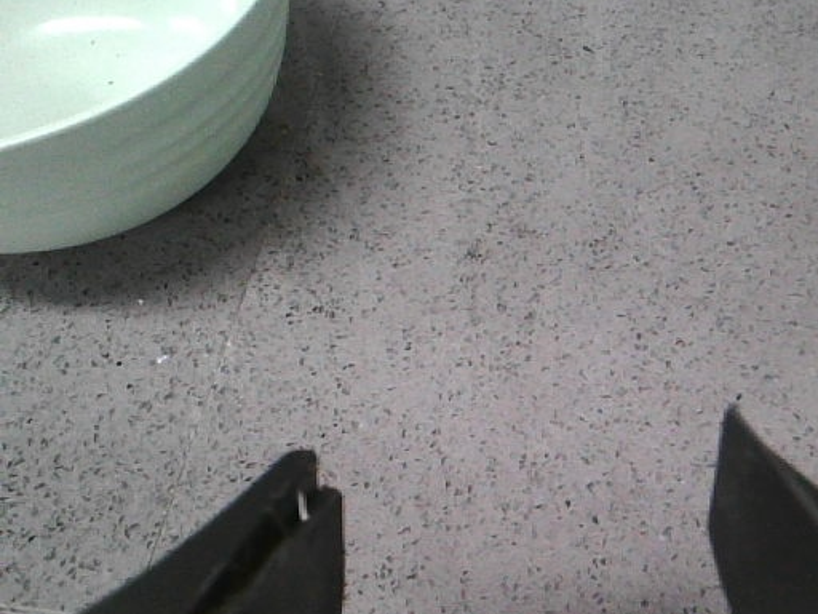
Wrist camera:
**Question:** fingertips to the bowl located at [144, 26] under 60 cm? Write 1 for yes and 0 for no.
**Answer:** 1

